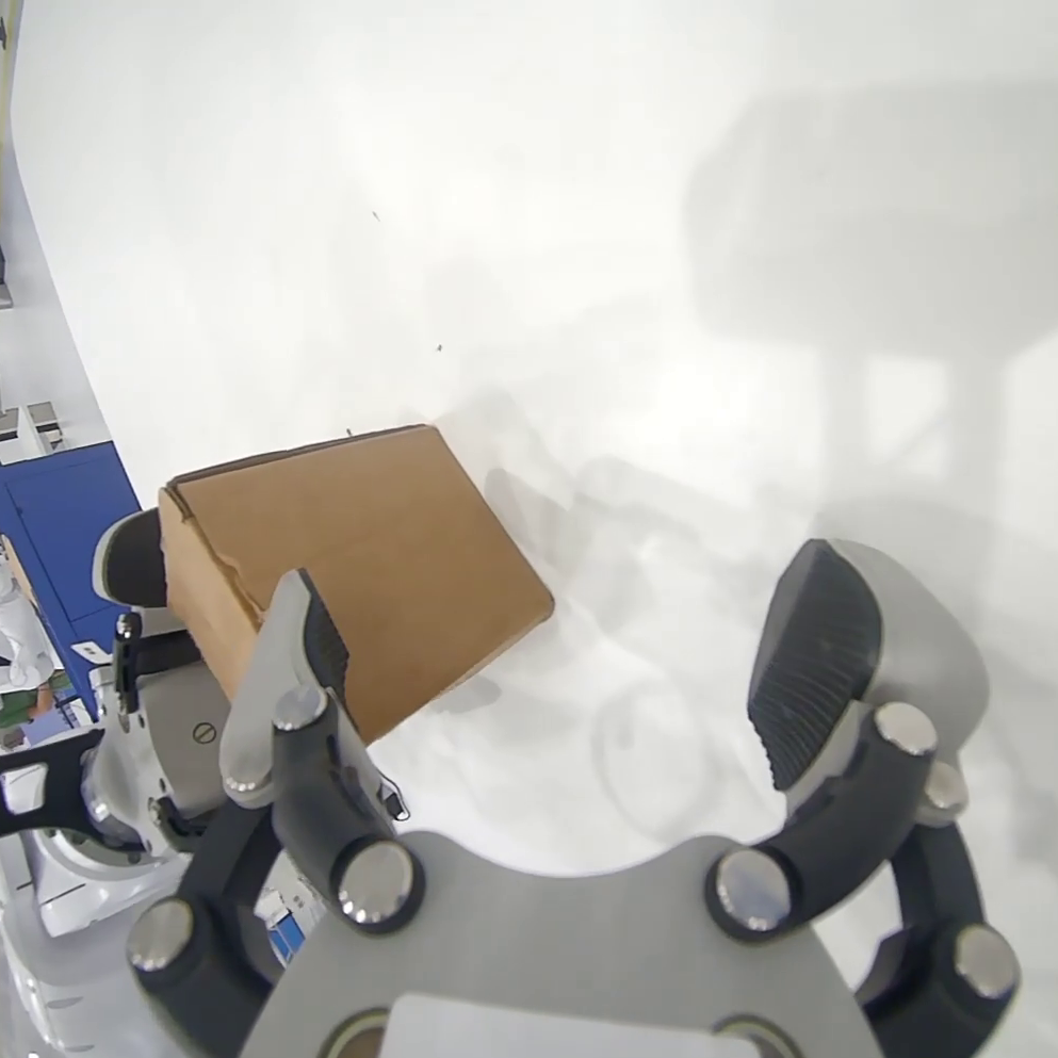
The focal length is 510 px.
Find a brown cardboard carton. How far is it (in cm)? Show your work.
Position in the image: (421, 580)
Opposite edges: (260, 457), (428, 701)
Apparent size = √((428 − 260)² + (701 − 457)²) = 296 px
Physical size ≈ 7.8 cm
Distance = focal length × physical size ÷ apparent size = 510 × 7.8 ÷ 296 = 13.4 cm
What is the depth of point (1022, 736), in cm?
10.0
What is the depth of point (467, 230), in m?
0.140
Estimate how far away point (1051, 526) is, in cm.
8.6
